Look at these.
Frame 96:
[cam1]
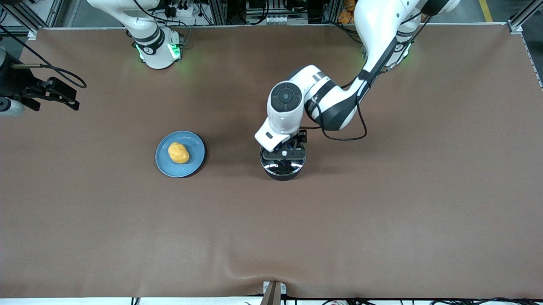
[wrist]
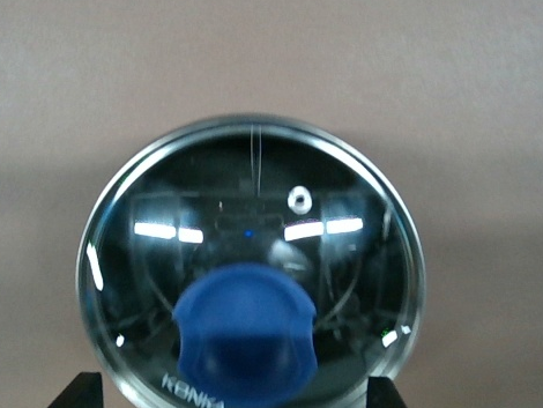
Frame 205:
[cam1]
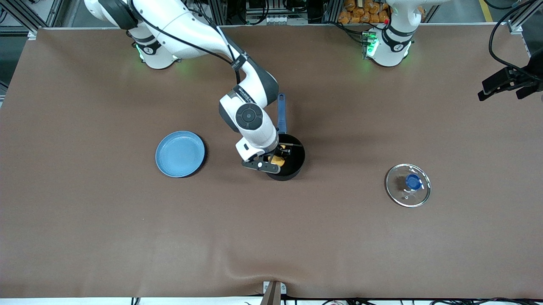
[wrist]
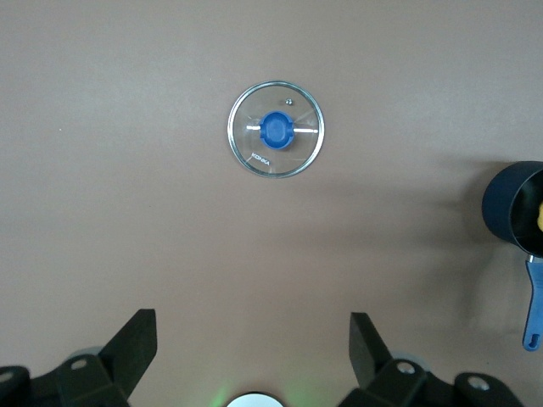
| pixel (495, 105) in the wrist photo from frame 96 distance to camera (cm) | 28.9 |
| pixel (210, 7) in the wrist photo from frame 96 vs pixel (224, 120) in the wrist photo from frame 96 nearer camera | pixel (224, 120) in the wrist photo from frame 96 |
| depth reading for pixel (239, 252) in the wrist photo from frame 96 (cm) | 22.4 |
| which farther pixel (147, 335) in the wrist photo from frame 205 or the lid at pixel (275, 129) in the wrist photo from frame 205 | lid at pixel (275, 129) in the wrist photo from frame 205 |
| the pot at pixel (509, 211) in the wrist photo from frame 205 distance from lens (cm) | 55.4 |
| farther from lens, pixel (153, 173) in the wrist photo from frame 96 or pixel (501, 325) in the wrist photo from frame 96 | pixel (501, 325) in the wrist photo from frame 96 |
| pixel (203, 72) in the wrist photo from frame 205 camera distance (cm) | 57.7 |
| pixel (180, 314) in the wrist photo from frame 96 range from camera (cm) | 18.7 |
